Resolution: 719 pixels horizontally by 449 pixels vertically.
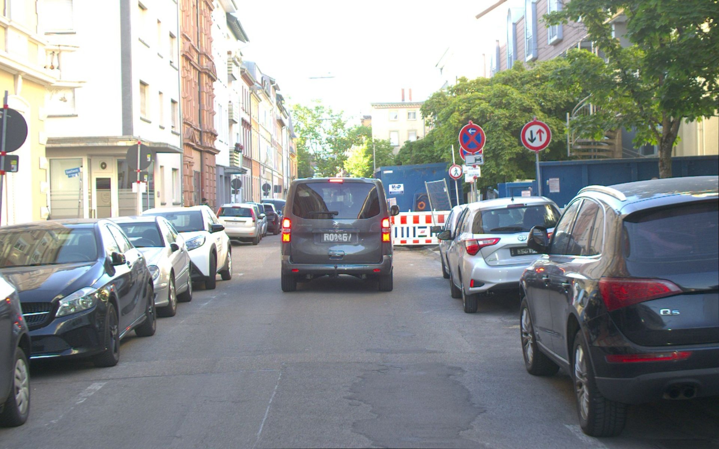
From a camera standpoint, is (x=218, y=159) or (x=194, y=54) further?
(x=218, y=159)

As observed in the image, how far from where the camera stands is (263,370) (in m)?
11.7

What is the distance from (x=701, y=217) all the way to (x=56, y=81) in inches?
864

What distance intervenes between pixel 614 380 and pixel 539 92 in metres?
30.4

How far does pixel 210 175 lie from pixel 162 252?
44125 mm

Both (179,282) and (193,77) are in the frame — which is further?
(193,77)

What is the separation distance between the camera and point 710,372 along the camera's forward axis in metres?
7.70

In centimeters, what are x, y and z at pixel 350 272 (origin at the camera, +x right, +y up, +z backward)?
(-11, -82, -2026)

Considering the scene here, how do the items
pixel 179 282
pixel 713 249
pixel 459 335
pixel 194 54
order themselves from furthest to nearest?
1. pixel 194 54
2. pixel 179 282
3. pixel 459 335
4. pixel 713 249

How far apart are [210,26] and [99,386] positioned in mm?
51796

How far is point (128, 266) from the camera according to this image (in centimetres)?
1289

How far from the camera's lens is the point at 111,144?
41.6m

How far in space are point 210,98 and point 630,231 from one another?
5418cm

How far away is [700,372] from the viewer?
25.5ft

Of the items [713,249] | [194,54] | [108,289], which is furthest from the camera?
[194,54]

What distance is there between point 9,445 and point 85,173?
32.3m

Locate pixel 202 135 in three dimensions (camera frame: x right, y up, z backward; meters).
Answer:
(-6.68, 3.61, -55.36)

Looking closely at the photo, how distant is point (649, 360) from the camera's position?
778 centimetres

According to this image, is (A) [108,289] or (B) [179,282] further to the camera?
(B) [179,282]

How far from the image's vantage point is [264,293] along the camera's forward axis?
2117cm

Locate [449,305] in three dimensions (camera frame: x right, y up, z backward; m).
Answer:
(1.37, -1.25, -18.96)

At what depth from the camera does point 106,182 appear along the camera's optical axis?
43181 mm

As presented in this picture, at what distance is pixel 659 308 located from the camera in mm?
7832
